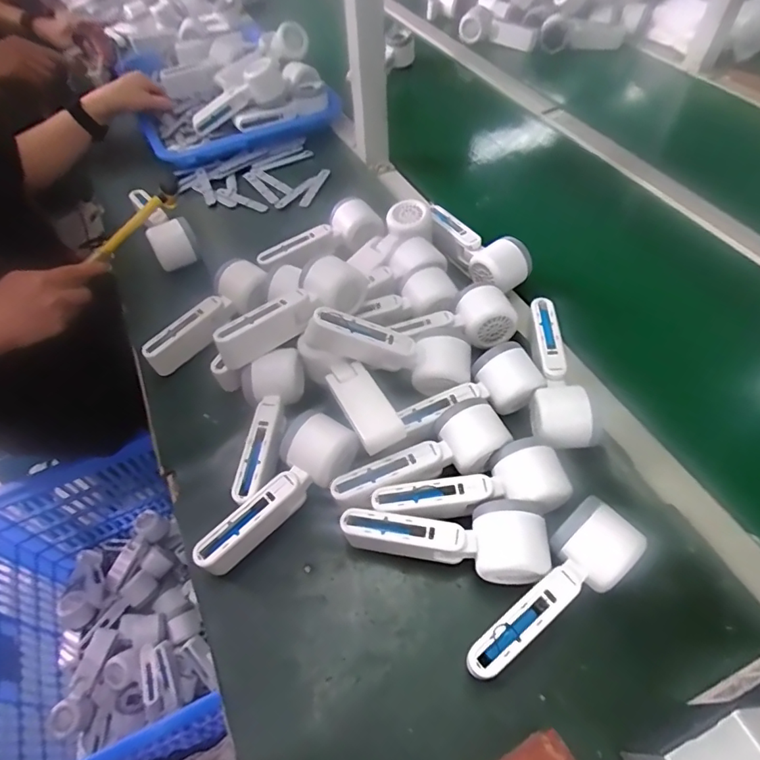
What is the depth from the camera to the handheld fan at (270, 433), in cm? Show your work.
Edges: (292, 348), (237, 503)
True size across the view: about 16.0 cm
Size in the image = sqrt((292 - 237)^2 + (503 - 348)^2) = 164 px
Focal length: about 490 px
Distance = focal length * true size / size in the image = 490 * 16.0 / 164 = 47.8 cm
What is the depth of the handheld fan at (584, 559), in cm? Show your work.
Edges: (623, 518), (475, 678)
True size across the view: about 16.8 cm
Size in the image = sqrt((623 - 475)^2 + (678 - 518)^2) = 218 px
Distance = focal length * true size / size in the image = 490 * 16.8 / 218 = 37.8 cm
